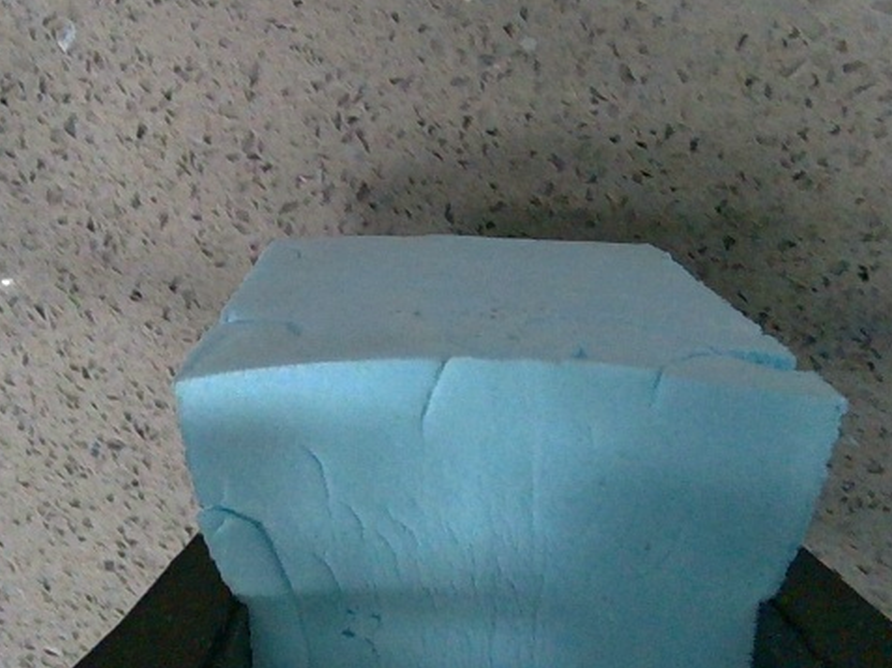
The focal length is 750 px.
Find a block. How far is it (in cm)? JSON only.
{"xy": [511, 476], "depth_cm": 6.7}
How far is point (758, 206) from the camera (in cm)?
12.6
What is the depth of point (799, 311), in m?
0.128
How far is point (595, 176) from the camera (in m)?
0.130
